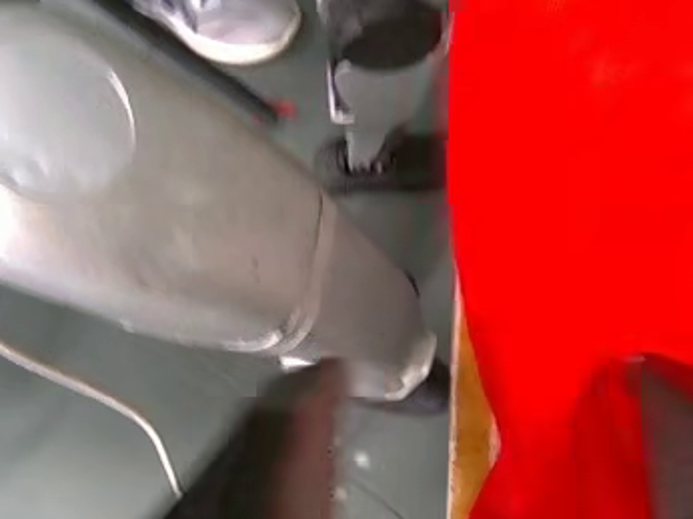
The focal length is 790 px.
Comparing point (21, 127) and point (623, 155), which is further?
point (21, 127)

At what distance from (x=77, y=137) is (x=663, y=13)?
0.20 metres

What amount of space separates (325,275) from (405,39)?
286mm

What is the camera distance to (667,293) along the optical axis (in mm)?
104

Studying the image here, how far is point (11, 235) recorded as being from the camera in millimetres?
266

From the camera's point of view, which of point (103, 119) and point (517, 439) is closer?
point (517, 439)

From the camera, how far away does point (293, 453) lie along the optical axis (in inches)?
3.13

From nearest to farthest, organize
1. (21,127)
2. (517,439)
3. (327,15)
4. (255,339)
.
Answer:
(517,439)
(21,127)
(255,339)
(327,15)

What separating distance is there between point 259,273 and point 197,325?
3.6 cm

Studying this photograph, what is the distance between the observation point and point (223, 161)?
29.4 cm

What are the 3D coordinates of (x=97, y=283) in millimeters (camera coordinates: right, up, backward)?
(-87, -9, -291)

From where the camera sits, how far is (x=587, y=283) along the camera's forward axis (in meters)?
0.11

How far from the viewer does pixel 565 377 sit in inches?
4.07

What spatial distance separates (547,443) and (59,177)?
0.20 meters

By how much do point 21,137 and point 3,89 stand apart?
0.048ft

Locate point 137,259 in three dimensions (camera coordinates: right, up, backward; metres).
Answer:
(-0.072, -0.001, -0.287)

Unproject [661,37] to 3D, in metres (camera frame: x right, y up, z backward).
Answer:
(0.047, 0.033, -0.114)

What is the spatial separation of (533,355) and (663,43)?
0.168 feet

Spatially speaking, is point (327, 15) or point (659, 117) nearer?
point (659, 117)

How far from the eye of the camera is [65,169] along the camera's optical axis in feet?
0.86

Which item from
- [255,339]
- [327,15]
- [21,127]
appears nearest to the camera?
[21,127]

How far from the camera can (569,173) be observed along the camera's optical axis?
0.11 m

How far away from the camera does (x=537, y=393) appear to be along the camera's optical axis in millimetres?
104
